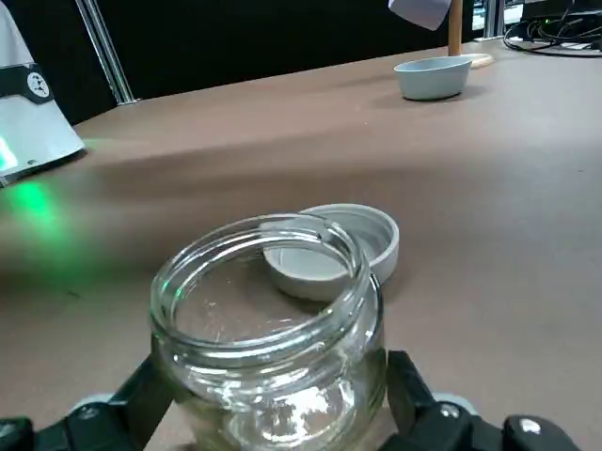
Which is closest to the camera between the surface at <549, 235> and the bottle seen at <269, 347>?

the bottle seen at <269, 347>

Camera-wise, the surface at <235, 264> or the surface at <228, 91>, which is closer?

the surface at <235, 264>

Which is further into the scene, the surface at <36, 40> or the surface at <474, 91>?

the surface at <36, 40>

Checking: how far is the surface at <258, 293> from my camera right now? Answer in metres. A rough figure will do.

0.21m

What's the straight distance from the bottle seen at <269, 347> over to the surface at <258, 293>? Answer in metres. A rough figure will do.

0.10m

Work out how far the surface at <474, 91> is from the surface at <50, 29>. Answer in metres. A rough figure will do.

1.02m

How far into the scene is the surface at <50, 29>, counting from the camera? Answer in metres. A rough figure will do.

0.92m

